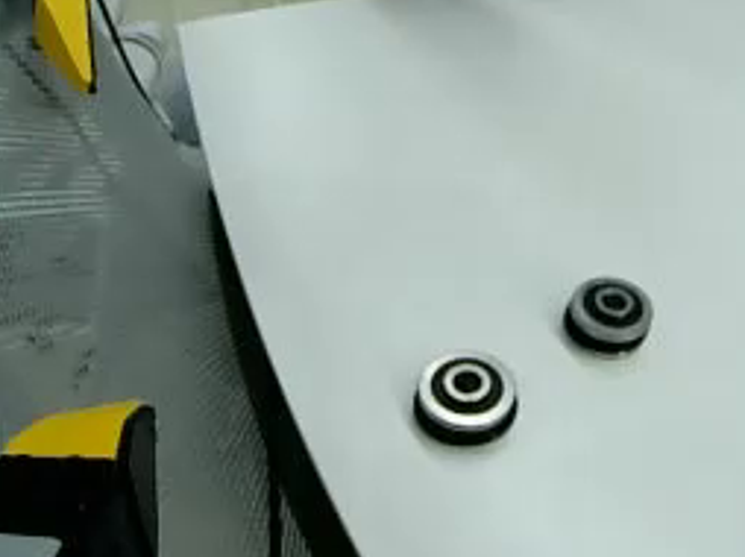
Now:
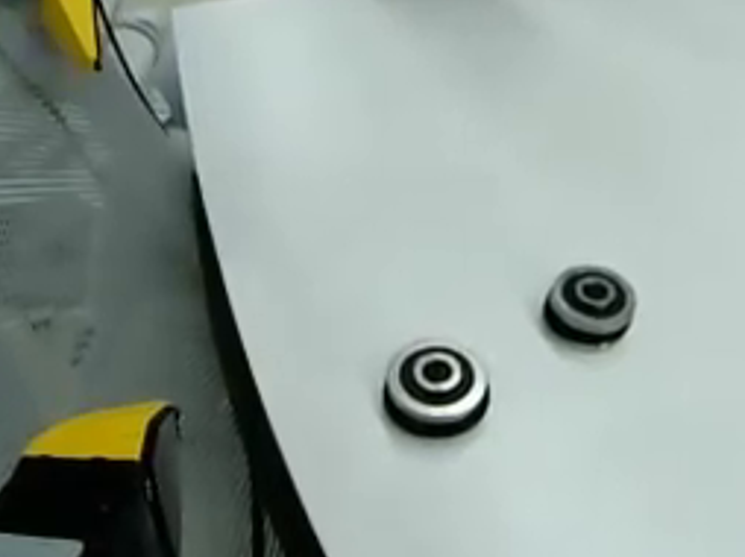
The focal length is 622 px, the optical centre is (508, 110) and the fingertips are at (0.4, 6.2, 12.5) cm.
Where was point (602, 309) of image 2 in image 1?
[621, 318]
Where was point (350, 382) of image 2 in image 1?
[381, 395]
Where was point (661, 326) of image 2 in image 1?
[677, 337]
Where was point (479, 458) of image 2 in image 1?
[509, 466]
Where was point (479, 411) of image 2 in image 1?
[508, 420]
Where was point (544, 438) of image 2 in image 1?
[569, 446]
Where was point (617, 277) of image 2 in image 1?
[635, 288]
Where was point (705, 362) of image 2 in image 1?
[720, 368]
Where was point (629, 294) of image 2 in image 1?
[646, 304]
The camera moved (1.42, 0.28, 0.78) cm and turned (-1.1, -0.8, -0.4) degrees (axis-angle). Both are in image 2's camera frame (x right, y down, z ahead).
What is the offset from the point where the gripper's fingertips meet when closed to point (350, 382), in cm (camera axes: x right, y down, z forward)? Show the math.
In image 1: (381, 395)
Lens distortion: too large to triangulate
Depth: about 24.8 cm
Right of the camera: about -6.9 cm
Down from the camera: about 11.9 cm
Offset = (right, down, depth) - fingertips = (-6.9, 11.9, 24.8) - (0.4, 6.2, 12.5) = (-7.3, 5.7, 12.3) cm
Between the fingers? no
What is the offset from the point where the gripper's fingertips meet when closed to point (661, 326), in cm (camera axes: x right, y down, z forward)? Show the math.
In image 1: (677, 337)
Lens distortion: too large to triangulate
Depth: about 29.6 cm
Right of the camera: about 7.7 cm
Down from the camera: about 11.0 cm
Offset = (right, down, depth) - fingertips = (7.7, 11.0, 29.6) - (0.4, 6.2, 12.5) = (7.3, 4.8, 17.1) cm
Between the fingers? no
